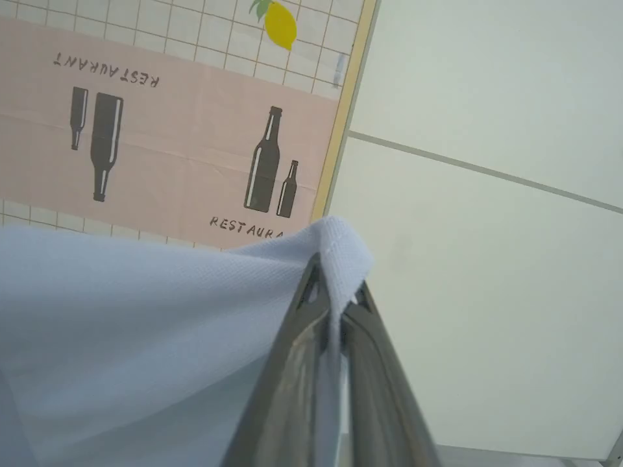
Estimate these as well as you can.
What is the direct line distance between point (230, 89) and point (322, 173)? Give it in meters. approximately 0.217 meters
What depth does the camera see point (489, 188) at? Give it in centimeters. approximately 69.2 centimeters
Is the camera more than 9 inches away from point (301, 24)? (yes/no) yes
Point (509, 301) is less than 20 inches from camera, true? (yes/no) no
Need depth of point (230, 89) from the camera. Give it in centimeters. approximately 55.7 centimeters
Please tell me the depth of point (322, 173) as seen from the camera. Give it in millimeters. approximately 598 millimeters
